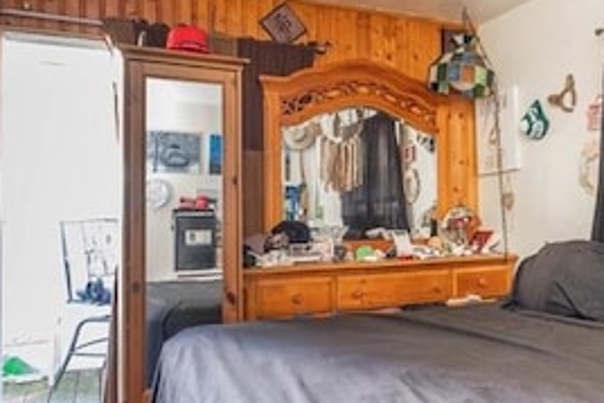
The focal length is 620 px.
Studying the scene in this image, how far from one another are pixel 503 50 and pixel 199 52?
1.85 meters

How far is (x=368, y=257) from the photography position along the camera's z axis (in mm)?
3414

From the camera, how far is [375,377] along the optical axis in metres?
1.54

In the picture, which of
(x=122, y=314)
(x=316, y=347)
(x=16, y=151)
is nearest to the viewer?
(x=316, y=347)

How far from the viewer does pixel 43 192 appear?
368 centimetres

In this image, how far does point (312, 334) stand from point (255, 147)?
1.64 m

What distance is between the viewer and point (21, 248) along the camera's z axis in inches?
145

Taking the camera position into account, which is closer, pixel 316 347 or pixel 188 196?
pixel 316 347

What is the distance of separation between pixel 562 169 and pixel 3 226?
2869 millimetres

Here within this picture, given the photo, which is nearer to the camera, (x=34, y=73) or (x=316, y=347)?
(x=316, y=347)

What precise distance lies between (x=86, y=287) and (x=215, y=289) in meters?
1.30

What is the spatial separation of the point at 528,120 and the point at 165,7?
2075mm

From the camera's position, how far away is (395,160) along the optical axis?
380cm

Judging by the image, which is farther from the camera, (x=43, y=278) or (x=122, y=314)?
(x=43, y=278)

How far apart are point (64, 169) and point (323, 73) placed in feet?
5.02

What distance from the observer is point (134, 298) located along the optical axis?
286 cm

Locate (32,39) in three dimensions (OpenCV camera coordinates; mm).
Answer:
(-1282, -805, 3359)

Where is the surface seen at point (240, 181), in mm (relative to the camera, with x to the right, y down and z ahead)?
(-263, -99, 3059)

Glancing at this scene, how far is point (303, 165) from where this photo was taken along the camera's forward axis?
3.65 metres

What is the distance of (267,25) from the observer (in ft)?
11.9

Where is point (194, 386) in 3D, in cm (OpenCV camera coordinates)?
(-27, 50, 176)

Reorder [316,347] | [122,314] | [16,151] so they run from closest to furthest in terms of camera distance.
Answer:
[316,347]
[122,314]
[16,151]

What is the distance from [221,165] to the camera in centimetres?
303
